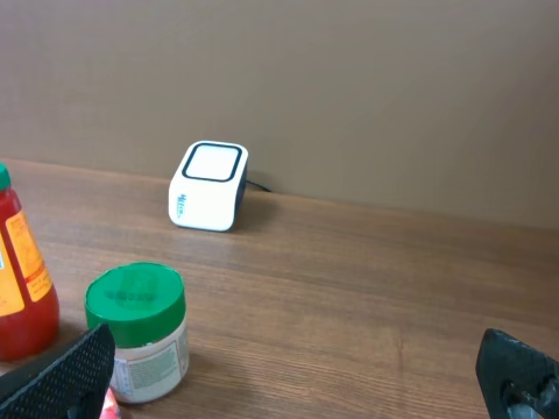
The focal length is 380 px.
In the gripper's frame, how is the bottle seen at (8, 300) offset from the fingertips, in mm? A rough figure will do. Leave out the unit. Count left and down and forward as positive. +210, +103, +147
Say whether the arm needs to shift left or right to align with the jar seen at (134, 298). left
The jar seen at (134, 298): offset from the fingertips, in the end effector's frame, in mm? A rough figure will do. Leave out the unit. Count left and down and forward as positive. +110, +90, +133
